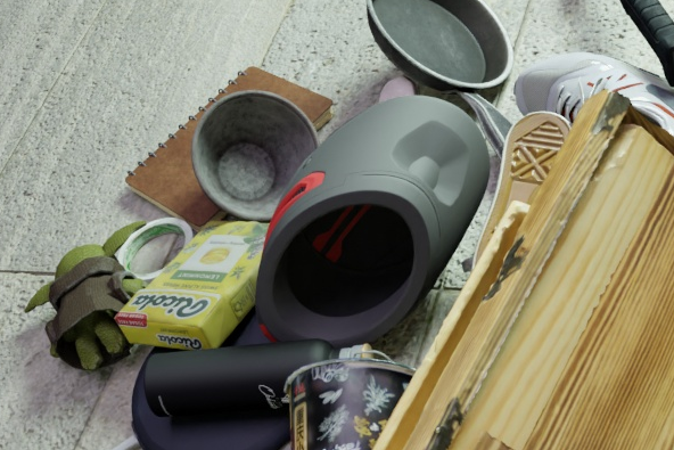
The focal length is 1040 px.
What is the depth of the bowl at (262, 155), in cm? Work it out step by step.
Edge pixels: (288, 100), (218, 208)
Actual span across the view ≈ 14.3 cm
Span in pixels = √((288 - 218)² + (208 - 100)²) = 129 px
Distance = focal length × actual span / span in pixels = 1040 × 14.3 / 129 = 115.3 cm
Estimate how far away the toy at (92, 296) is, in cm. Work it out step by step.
Edge pixels: (145, 222), (53, 355)
Actual span across the view ≈ 17.5 cm
Span in pixels = √((145 - 53)² + (355 - 222)²) = 162 px
Distance = focal length × actual span / span in pixels = 1040 × 17.5 / 162 = 112.3 cm
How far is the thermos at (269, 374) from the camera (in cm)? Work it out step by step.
Edge pixels: (141, 379), (389, 360)
Actual span across the view ≈ 23.0 cm
Span in pixels = √((389 - 141)² + (379 - 360)²) = 249 px
Distance = focal length × actual span / span in pixels = 1040 × 23.0 / 249 = 96.1 cm
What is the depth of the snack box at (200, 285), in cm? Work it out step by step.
Edge pixels: (140, 345), (266, 223)
Actual span across the view ≈ 18.0 cm
Span in pixels = √((266 - 140)² + (345 - 223)²) = 175 px
Distance = focal length × actual span / span in pixels = 1040 × 18.0 / 175 = 107.0 cm
